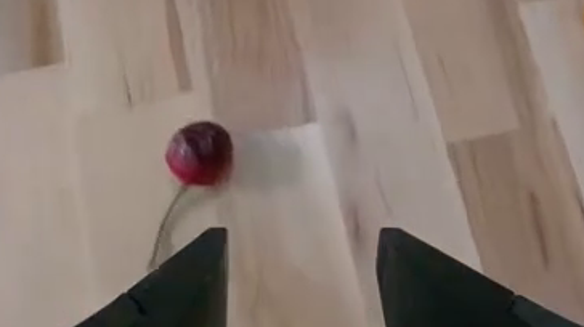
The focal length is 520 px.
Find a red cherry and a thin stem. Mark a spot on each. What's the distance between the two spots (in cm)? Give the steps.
Red cherry: pixel (199, 154), depth ≈ 17.4 cm
Thin stem: pixel (170, 210), depth ≈ 18.9 cm
Gap across the image ≈ 2.4 cm
Depth gap = 18.9 − 17.4 = 1.5 cm
Straight-line distance = √(gap across the image² + depth gap²) = √(2.4² + 1.5²) = 2.8 cm
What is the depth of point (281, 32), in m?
0.205
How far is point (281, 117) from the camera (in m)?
0.197
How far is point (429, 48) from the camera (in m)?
0.203
